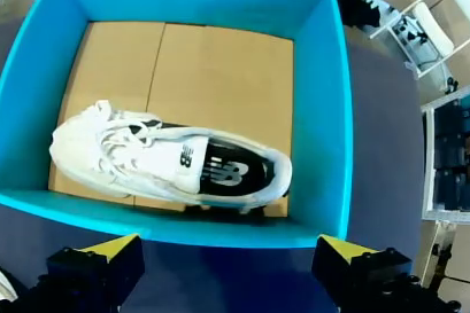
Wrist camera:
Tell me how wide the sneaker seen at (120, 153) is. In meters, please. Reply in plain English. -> Roughly 0.070 m.
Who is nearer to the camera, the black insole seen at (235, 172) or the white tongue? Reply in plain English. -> That would be the white tongue.
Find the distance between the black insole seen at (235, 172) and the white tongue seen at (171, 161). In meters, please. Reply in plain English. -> 0.083 m or so.
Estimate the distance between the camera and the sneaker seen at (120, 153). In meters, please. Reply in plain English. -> Roughly 0.226 m from the viewpoint.
